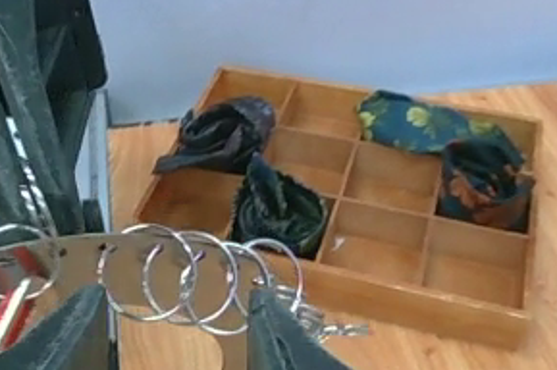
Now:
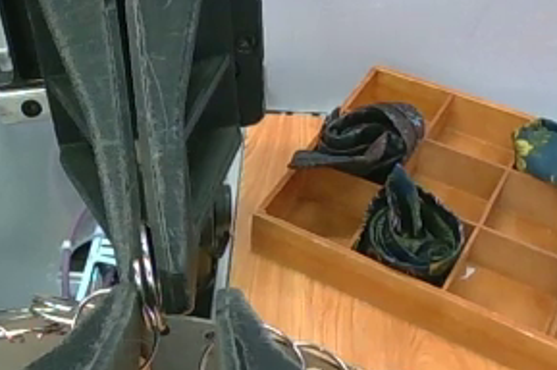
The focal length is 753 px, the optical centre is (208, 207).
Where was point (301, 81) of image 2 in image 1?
[152, 92]
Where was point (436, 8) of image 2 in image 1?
[267, 3]
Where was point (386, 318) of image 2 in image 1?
hidden
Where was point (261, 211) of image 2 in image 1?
[134, 220]
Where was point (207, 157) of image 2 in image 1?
moved
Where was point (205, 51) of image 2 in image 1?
moved
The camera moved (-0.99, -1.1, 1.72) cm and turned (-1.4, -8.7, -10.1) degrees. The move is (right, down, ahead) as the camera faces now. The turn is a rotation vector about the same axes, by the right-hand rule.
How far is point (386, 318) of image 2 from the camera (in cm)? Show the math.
Match in image 1: hidden, so can't triangulate
Estimated depth: about 63.7 cm
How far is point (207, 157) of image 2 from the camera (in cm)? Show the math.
Match in image 1: it moved, so can't triangulate
Estimated depth: about 19.9 cm
